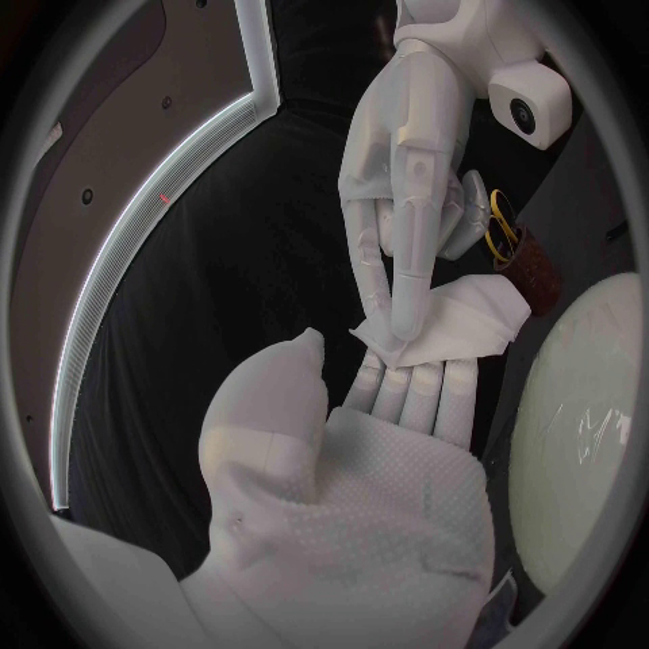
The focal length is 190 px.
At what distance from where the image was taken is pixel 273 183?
0.79m

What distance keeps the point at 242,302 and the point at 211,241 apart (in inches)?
13.65

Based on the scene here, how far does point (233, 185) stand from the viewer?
0.81m

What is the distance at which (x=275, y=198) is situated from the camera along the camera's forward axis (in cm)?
76.1

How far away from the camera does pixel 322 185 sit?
75.5 cm

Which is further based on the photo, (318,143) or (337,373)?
(318,143)

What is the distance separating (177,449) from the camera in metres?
0.52

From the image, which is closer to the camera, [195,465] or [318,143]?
[195,465]

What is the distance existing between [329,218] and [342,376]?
50.0 cm

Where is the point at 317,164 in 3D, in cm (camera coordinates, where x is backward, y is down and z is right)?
(-79.6, -65.2, -5.1)

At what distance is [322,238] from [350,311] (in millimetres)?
264

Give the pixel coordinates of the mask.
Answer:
(467, 318)

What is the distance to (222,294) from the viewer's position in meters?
0.66

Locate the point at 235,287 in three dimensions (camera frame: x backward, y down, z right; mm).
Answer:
(-664, -119, -356)

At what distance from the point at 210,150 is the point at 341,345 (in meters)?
1.26

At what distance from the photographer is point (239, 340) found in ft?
2.01

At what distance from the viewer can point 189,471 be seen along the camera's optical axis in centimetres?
49.3
